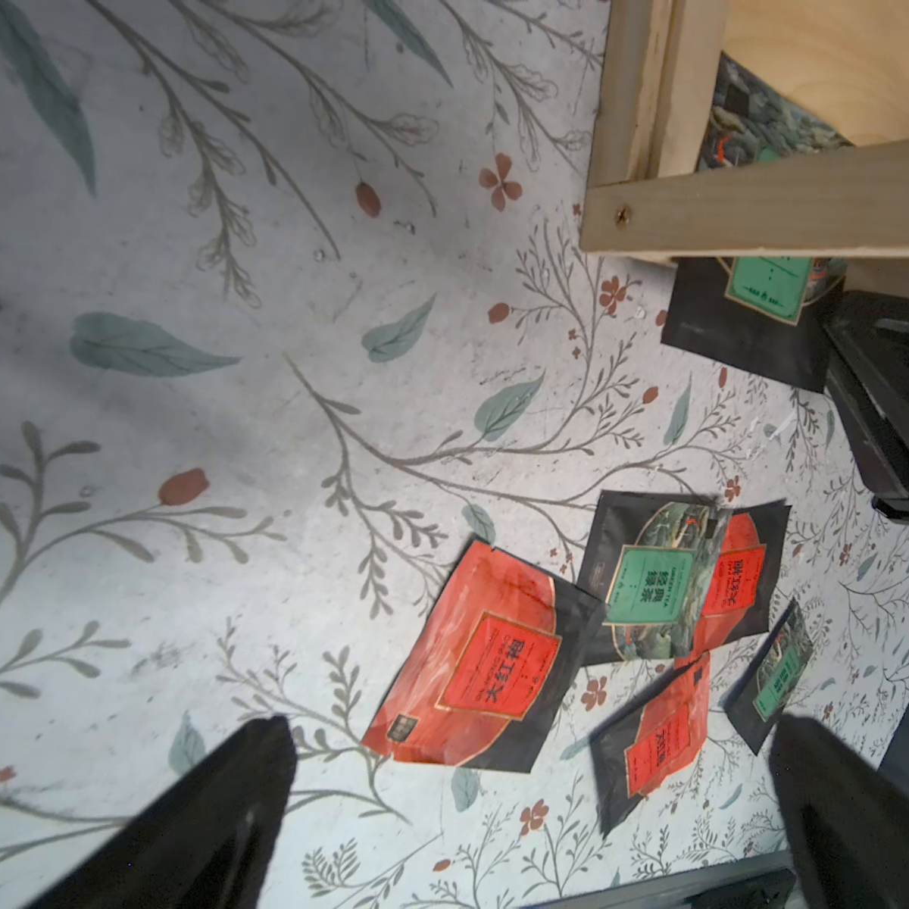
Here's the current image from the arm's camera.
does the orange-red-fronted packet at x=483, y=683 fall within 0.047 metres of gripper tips No.
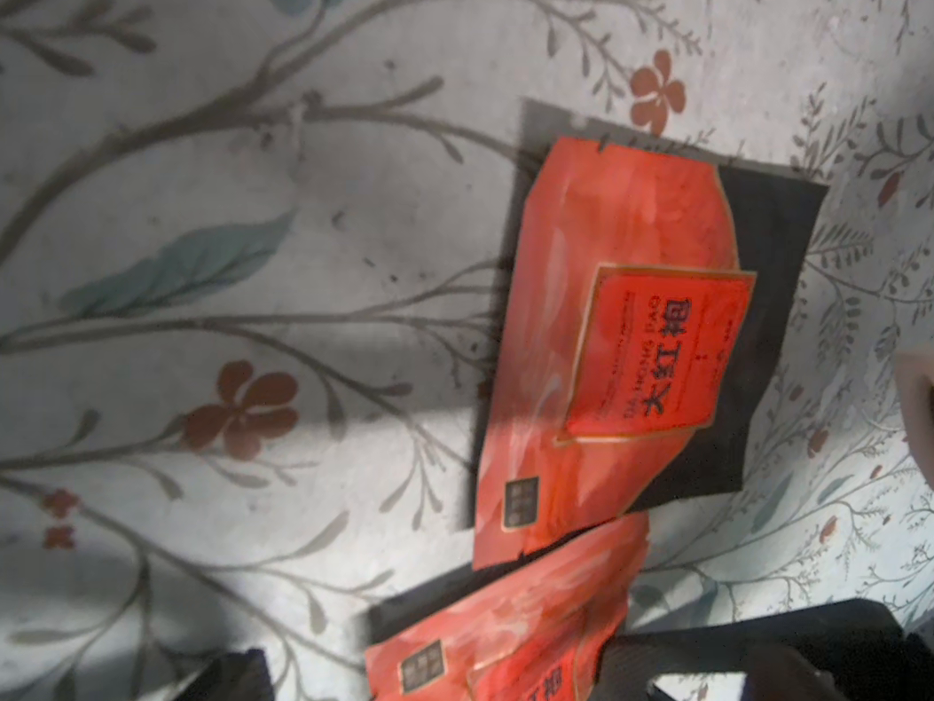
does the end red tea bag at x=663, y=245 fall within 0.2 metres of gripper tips Yes.
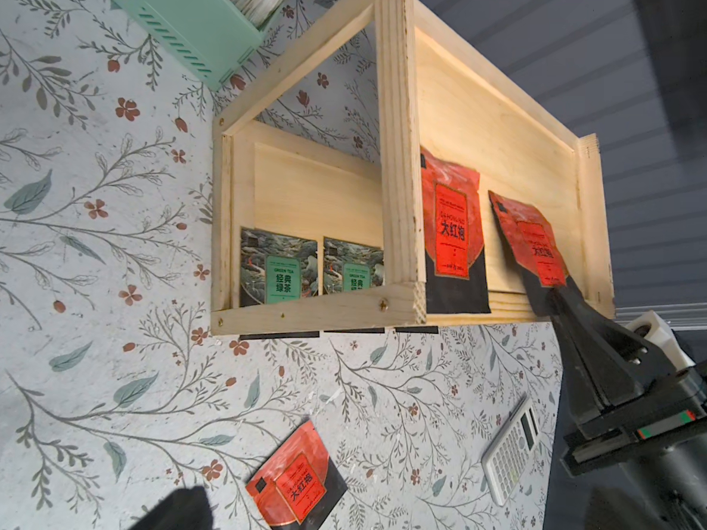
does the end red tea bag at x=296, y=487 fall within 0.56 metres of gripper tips Yes.
